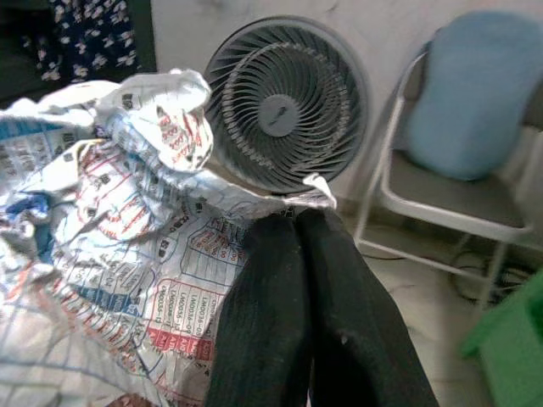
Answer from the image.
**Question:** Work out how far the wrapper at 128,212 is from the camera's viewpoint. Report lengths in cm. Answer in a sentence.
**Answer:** Measured from the camera, the wrapper at 128,212 is 10.6 cm away.

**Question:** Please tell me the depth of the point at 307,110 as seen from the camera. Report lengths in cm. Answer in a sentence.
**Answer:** The z-distance from the camera to the point at 307,110 is 50.8 cm.

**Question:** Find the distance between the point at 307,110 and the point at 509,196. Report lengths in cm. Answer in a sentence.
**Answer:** The segment joining the point at 307,110 and the point at 509,196 has a length of 68.1 cm.

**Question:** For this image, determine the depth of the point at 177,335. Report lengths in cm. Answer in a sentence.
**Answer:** Seen from the camera, the point at 177,335 lies at a depth of 9.9 cm.

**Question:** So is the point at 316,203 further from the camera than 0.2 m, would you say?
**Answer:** No.

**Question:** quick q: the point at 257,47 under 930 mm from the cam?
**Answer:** Yes.

